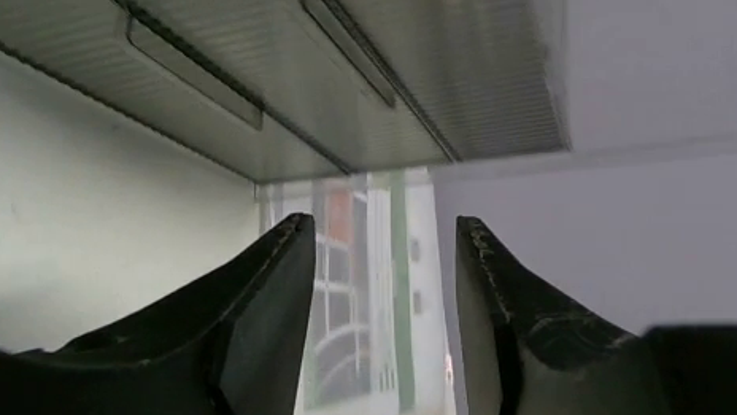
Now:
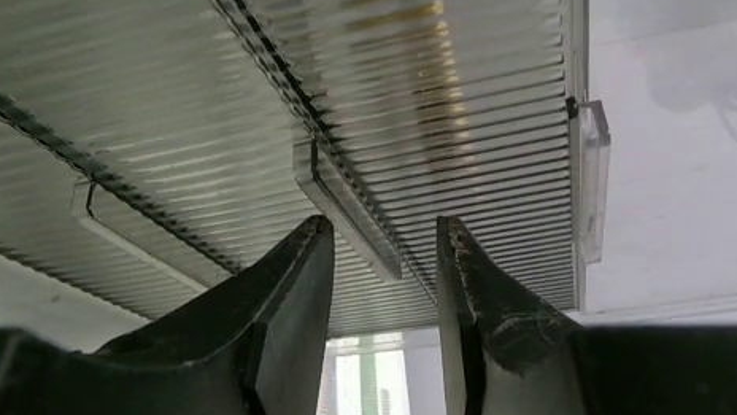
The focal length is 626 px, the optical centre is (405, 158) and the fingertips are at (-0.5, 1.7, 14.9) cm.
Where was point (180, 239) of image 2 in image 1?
[207, 71]
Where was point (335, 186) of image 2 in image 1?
[329, 24]
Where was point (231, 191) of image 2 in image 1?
[242, 26]
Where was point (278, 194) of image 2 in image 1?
[282, 30]
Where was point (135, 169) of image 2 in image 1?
[162, 6]
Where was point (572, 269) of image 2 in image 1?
[552, 109]
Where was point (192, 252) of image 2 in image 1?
[219, 83]
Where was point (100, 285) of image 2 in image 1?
[150, 115]
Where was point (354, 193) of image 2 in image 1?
[346, 29]
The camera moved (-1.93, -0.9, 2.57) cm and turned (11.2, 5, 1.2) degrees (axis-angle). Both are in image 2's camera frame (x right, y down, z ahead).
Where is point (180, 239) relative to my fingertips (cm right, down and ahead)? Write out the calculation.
Match in image 1: (207, 71)
Lens distortion: small
Without the rotation = (207, 71) rotated by (-11.2, -5, -1.2) degrees = (146, 198)
Parallax in y = 198 − 239 = -41 px
Pixels from centre = 198 − 158 = 40 px
Depth = (focal length × move down − pixels from centre × move ahead) ÷ parallax = (626 × (-0.9) − 40 × 2.57) ÷ (-41) = (-563.4 − 102.8) ÷ (-41) = -666.2 ÷ (-41) = 16.2 cm
Right of the camera = (x − centre x) × depth ÷ focal length = (180 − 405) × 16.2 ÷ 626 = -5.8 cm
Down from the camera = (y − centre y) × depth ÷ focal length = (239 − 158) × 16.2 ÷ 626 = 2.1 cm
From the fingertips = (right, down, depth) − fingertips = (-5.8, 2.1, 16.2) − (-0.5, 1.7, 14.9) = (-5.3, 0.4, 1.3) cm
If I closed now, would that point be between the fingertips? no
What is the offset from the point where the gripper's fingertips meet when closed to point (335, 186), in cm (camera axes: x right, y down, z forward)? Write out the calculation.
Match in image 1: (329, 24)
Lens distortion: small
Without the rotation = (329, 24) rotated by (-11.2, -5, -1.2) degrees = (273, 150)
Parallax in x = 273 − 335 = -62 px
Pixels from centre = 273 − 405 = -132 px
Depth = (focal length × move right − pixels from centre × move ahead) ÷ parallax = (626 × (-1.93) − (-132) × 2.57) ÷ (-62) = (-1208.18 − (-339.24)) ÷ (-62) = -868.94 ÷ (-62) = 14.0 cm
Right of the camera = (x − centre x) × depth ÷ focal length = (335 − 405) × 14.0 ÷ 626 = -1.6 cm
Down from the camera = (y − centre y) × depth ÷ focal length = (186 − 158) × 14.0 ÷ 626 = 0.6 cm
From the fingertips = (right, down, depth) − fingertips = (-1.6, 0.6, 14.0) − (-0.5, 1.7, 14.9) = (-1.1, -1.1, -0.9) cm
If I closed now, would that point be between the fingertips? maybe
